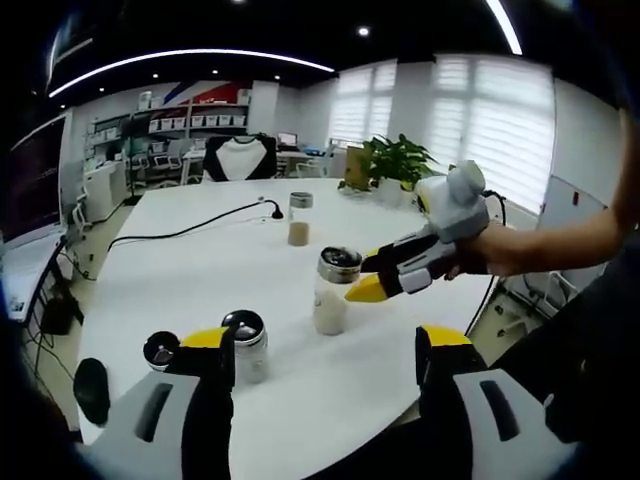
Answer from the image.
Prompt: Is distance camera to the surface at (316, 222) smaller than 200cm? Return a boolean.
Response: true

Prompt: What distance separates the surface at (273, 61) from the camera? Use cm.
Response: 331.0cm

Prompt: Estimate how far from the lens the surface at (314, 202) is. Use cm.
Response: 85.8cm

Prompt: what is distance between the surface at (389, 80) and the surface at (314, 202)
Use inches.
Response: 119.3in

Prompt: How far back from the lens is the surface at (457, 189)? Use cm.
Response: 17.0cm

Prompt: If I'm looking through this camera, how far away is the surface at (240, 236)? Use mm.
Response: 510mm

